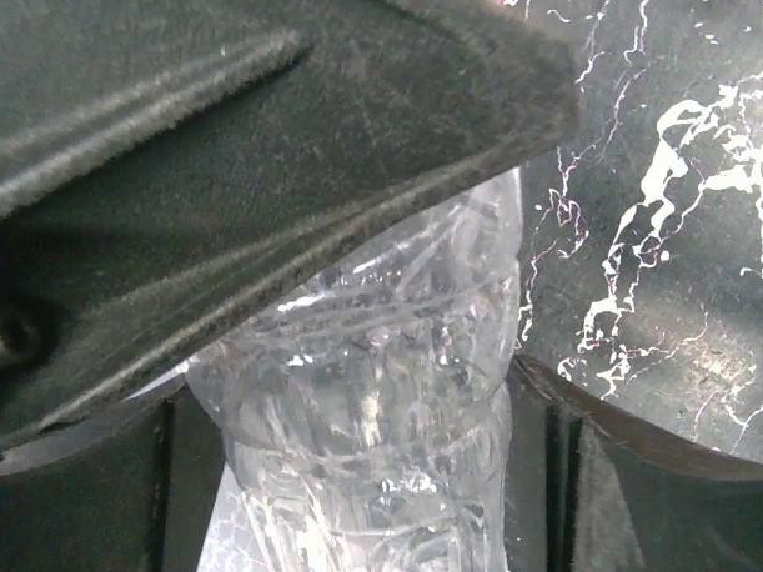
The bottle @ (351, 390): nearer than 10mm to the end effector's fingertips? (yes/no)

no

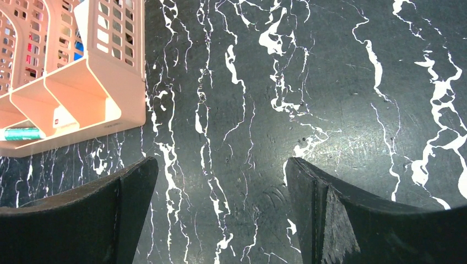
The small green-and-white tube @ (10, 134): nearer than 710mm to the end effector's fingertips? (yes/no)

yes

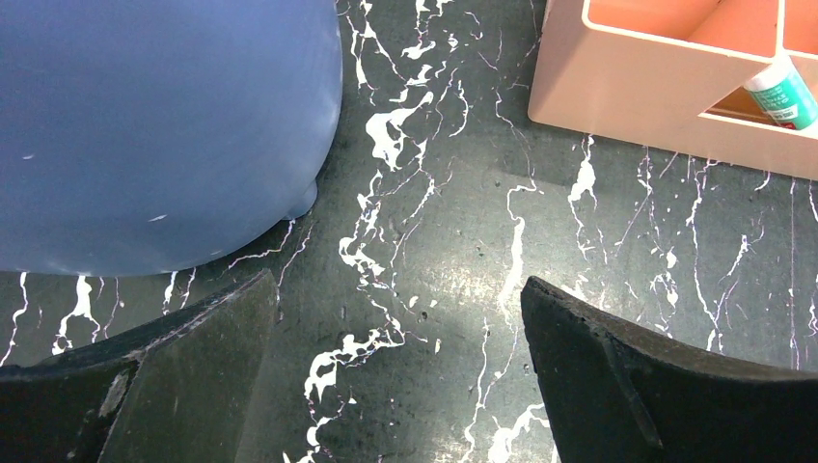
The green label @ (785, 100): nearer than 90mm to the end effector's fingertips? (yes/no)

no

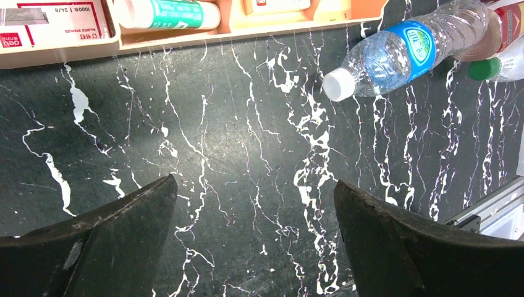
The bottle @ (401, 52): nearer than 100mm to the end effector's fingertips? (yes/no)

no

